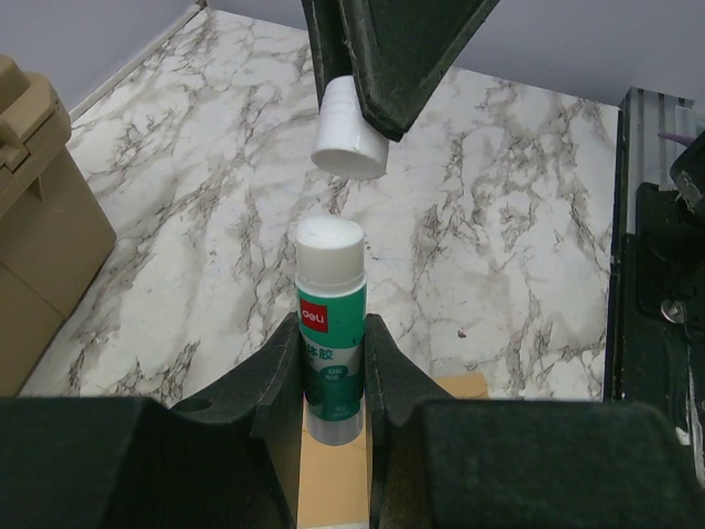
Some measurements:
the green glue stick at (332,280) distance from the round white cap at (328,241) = 1 centimetre.
